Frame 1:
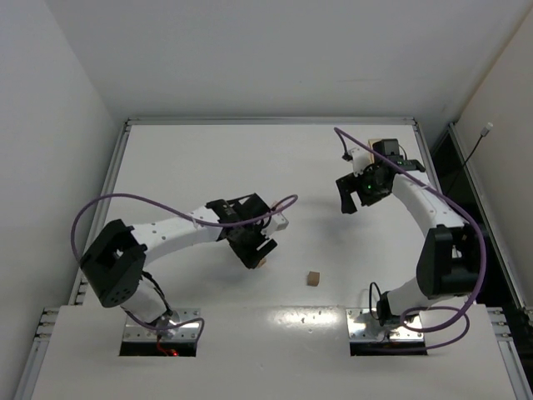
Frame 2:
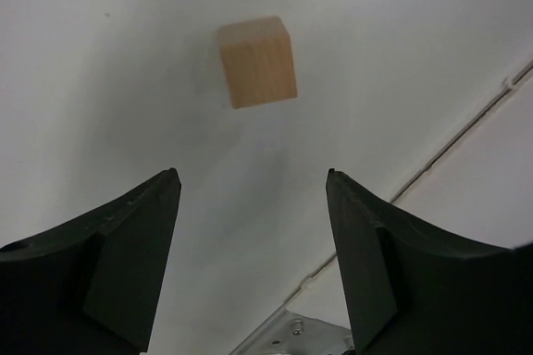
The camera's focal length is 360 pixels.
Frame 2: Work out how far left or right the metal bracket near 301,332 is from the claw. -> Laterally, the metal bracket near 301,332 lies away from the gripper tips by 34 mm right.
